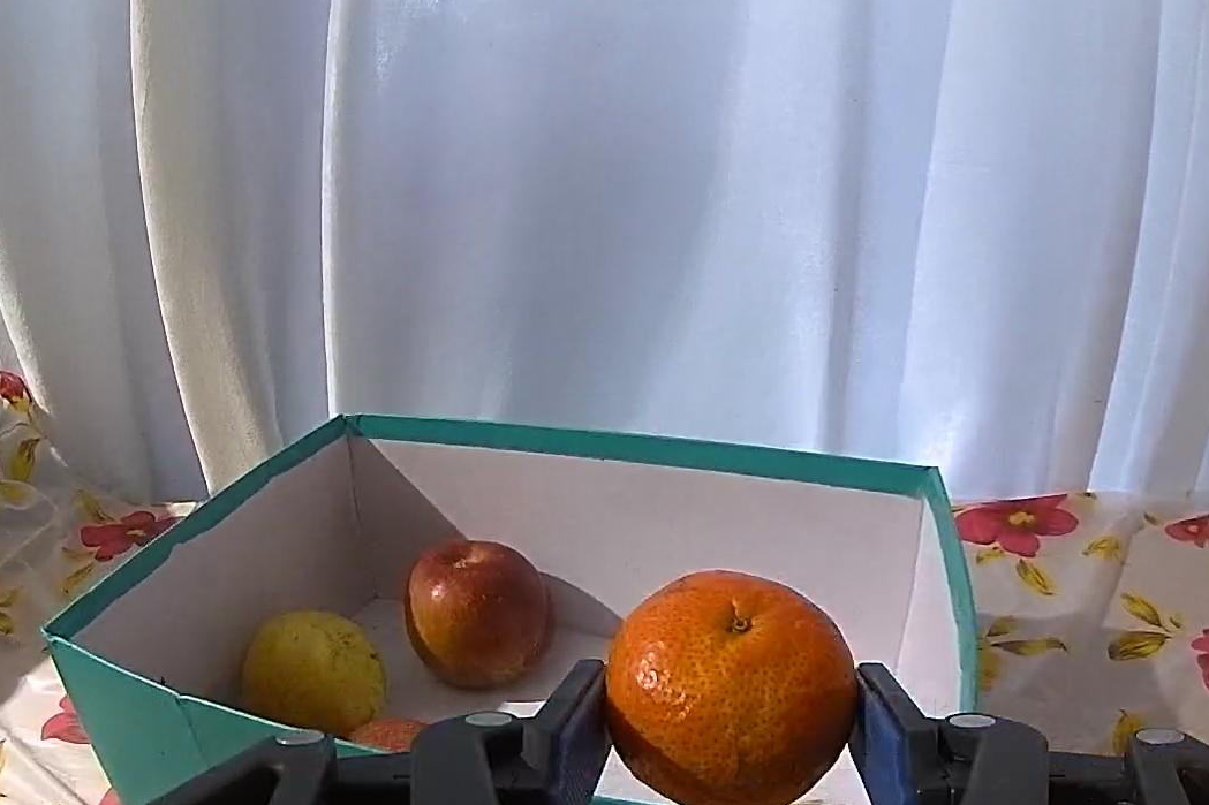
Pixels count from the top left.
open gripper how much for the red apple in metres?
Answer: 0.069
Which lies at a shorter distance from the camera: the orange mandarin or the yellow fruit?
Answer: orange mandarin
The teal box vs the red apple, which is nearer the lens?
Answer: teal box
